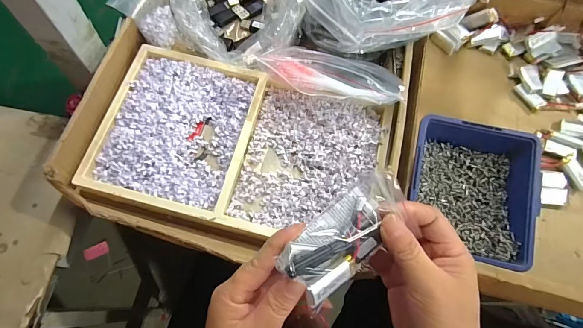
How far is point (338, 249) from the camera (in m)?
0.221
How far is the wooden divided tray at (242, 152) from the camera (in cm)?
39.4
